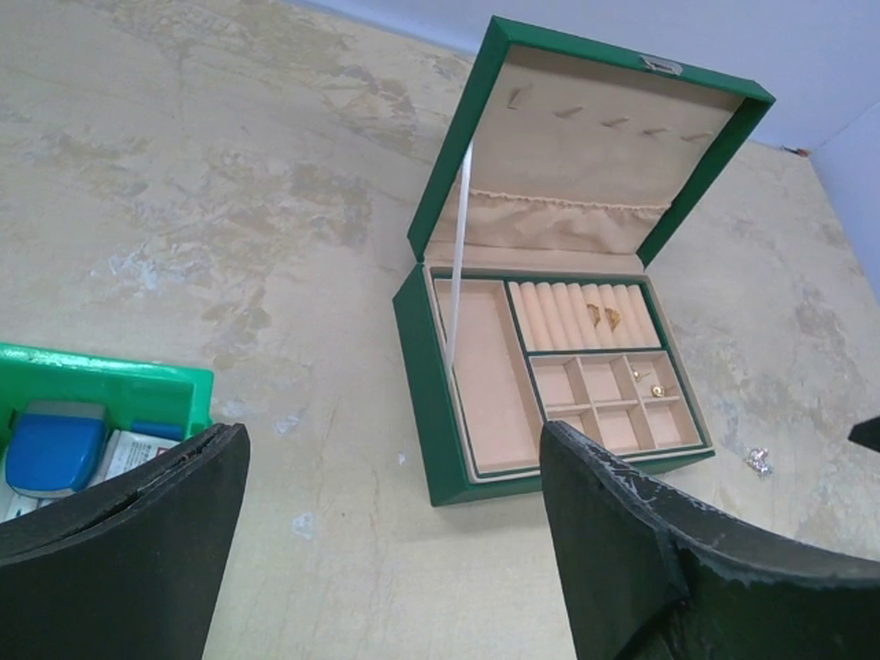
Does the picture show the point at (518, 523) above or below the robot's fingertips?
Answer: Below.
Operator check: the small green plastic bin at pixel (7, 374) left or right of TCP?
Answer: Left.
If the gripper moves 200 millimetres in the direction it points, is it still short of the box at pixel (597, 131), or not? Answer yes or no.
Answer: Yes.
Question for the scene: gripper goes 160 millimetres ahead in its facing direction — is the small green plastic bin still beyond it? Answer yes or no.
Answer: No.
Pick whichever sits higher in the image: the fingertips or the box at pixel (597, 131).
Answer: The box at pixel (597, 131).
